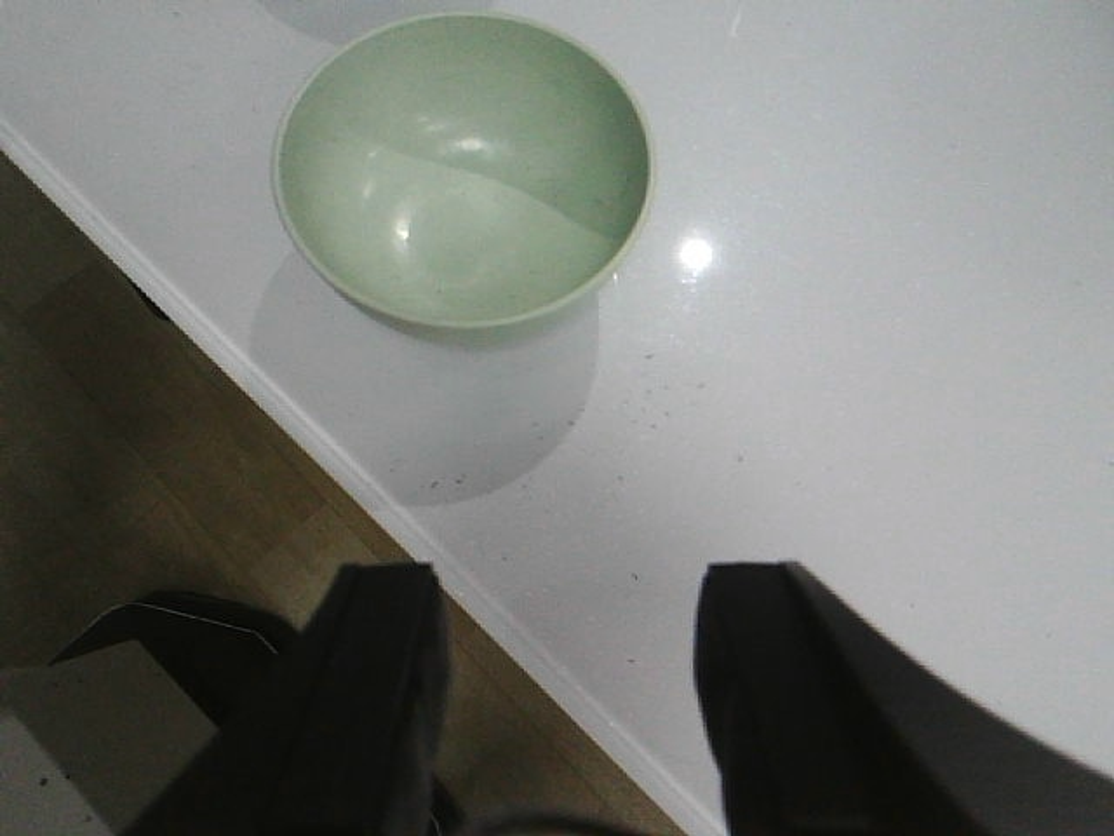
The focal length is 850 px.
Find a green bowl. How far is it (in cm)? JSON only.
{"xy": [462, 161], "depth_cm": 35.2}
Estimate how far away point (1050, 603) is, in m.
0.318
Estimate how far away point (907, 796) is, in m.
0.073
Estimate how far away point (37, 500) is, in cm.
105.3
